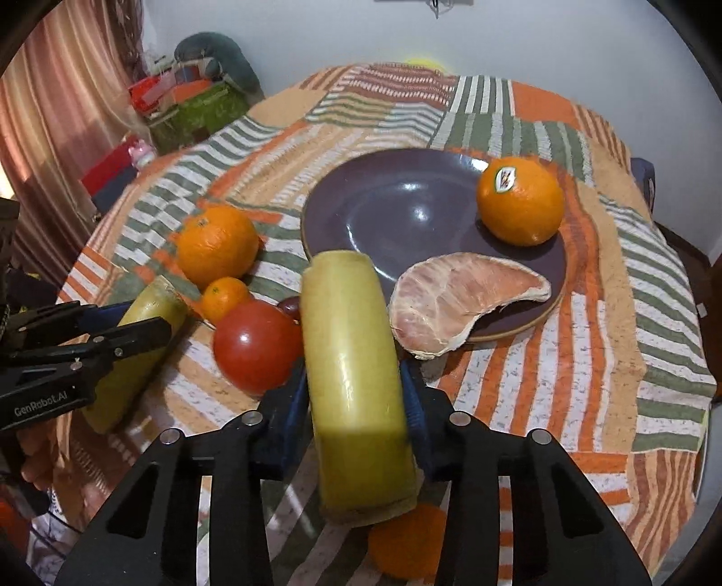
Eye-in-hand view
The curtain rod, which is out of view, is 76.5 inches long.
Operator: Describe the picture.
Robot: A black gripper holds a long yellow-green object above a striped cloth with oranges, a tomato and a dark purple plate, while another gripper reaches in from the left.
Operator: Who's closer to the camera, the purple plate near [397, 212] or the red tomato near [255, 345]?
Robot: The red tomato is closer to the camera.
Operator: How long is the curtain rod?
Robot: 76.5 inches
Operator: Depth estimate for pixel [301, 258], please. Roughly is fine.
Robot: Somewhere near 19 cm.
Operator: Say the depth of the peeled pomelo segment near [456, 298]. Roughly is fine.
Robot: Close to 12 cm.
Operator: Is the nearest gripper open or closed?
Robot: Its jaws are partly open, with a long yellow-green object between them.
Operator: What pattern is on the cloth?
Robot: The cloth has a patchwork of stripes in orange, green, white, tan and brown.
